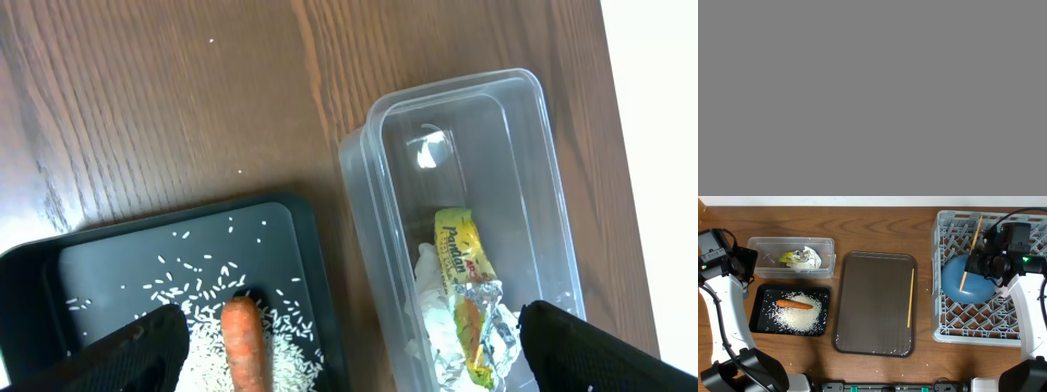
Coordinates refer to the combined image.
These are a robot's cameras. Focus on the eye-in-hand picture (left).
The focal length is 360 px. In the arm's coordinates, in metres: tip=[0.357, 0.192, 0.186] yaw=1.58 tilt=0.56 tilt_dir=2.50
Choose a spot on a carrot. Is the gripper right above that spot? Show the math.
Carrot: at (243, 342)
Going straight down, the gripper lands at: (261, 235)
Error right in the picture ≈ -0.016 m
Error up in the picture ≈ -0.074 m
Picture right, in the arm's axes = (cos(yaw), sin(yaw)) = (cos(1.58), sin(1.58)) = (-0.009, 1.000)
Picture up, in the arm's axes = (-sin(yaw), cos(yaw)) = (-1.000, -0.009)
Move = error right * picture right + error up * picture up = -0.016 * (-0.009, 1.000) + (-0.074) * (-1.000, -0.009) = (0.074, -0.015) m
Goal = tip + move = (0.357, 0.192) + (0.074, -0.015) = (0.431, 0.177) m
Length of the move = sqrt(0.074^2 + (-0.015)^2) = 0.076 m
Lined up (within 0.02 m)? 0.076 >= 0.02, so no
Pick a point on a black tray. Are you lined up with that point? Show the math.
Black tray: at (109, 273)
Going straight down, the gripper lands at: (261, 235)
Error right in the picture ≈ -0.103 m
Error up in the picture ≈ -0.024 m
Picture right, in the arm's axes = (cos(yaw), sin(yaw)) = (cos(1.58), sin(1.58)) = (-0.009, 1.000)
Picture up, in the arm's axes = (-sin(yaw), cos(yaw)) = (-1.000, -0.009)
Move = error right * picture right + error up * picture up = -0.103 * (-0.009, 1.000) + (-0.024) * (-1.000, -0.009) = (0.025, -0.103) m
Goal = tip + move = (0.357, 0.192) + (0.025, -0.103) = (0.382, 0.089) m
Length of the move = sqrt(0.025^2 + (-0.103)^2) = 0.106 m
Lined up (within 0.02 m)? 0.106 >= 0.02, so no
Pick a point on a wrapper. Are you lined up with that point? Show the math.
Wrapper: at (470, 283)
Going straight down, the gripper lands at: (261, 235)
Error right in the picture ≈ 0.164 m
Error up in the picture ≈ -0.041 m
Picture right, in the arm's axes = (cos(yaw), sin(yaw)) = (cos(1.58), sin(1.58)) = (-0.009, 1.000)
Picture up, in the arm's axes = (-sin(yaw), cos(yaw)) = (-1.000, -0.009)
Move = error right * picture right + error up * picture up = 0.164 * (-0.009, 1.000) + (-0.041) * (-1.000, -0.009) = (0.040, 0.164) m
Goal = tip + move = (0.357, 0.192) + (0.040, 0.164) = (0.397, 0.356) m
Length of the move = sqrt(0.040^2 + 0.164^2) = 0.169 m
Lined up (within 0.02 m)? 0.169 >= 0.02, so no
